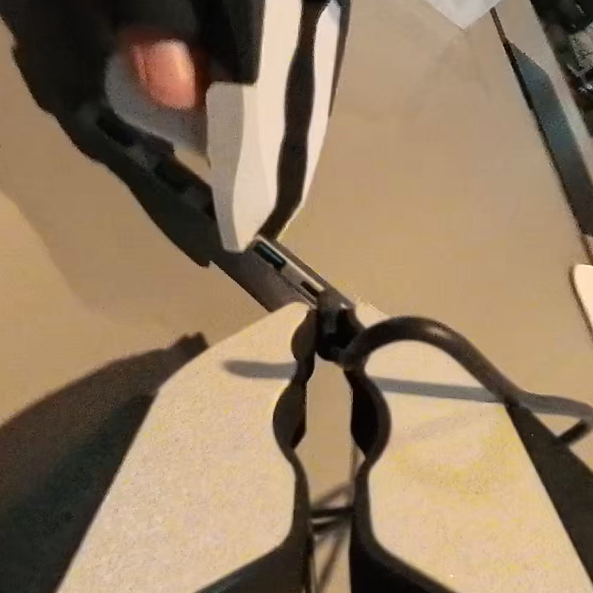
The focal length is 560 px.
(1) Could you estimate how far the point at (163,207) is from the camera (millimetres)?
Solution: 216 millimetres.
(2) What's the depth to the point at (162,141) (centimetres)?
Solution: 23.1 centimetres.
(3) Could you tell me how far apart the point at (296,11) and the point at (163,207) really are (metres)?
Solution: 0.081 metres.
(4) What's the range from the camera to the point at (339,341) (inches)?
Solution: 5.2 inches.
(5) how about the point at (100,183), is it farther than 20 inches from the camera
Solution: Nope.
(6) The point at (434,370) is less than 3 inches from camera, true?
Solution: Nope.
